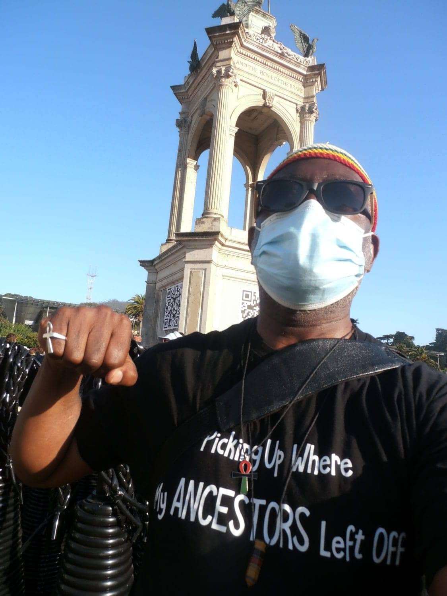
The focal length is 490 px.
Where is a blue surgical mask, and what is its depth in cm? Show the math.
Pixel: (308, 257)
Endpoints: (252, 258), (362, 254)
Apparent span = sqrt((362 - 252)^2 + (258 - 254)^2) = 110 px
Physical span: about 13.9 cm
Distance from the camera = focal length * physical span / apparent span = 490 * 13.9 / 110 = 61.9 cm
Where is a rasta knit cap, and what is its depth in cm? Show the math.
Pixel: (337, 157)
Endpoints: (300, 148), (376, 196)
Apparent span = sqrt((376 - 300)^2 + (196 - 148)^2) = 90 px
Physical span: about 12.4 cm
Distance from the camera = focal length * physical span / apparent span = 490 * 12.4 / 90 = 67.5 cm
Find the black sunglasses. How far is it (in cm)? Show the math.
Pixel: (323, 191)
Endpoints: (257, 194), (368, 196)
Apparent span = sqrt((368 - 257)^2 + (196 - 194)^2) = 111 px
Physical span: about 14.6 cm
Distance from the camera = focal length * physical span / apparent span = 490 * 14.6 / 111 = 64.5 cm
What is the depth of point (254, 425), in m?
0.502
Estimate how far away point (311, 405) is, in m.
0.499
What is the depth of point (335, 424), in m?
0.478
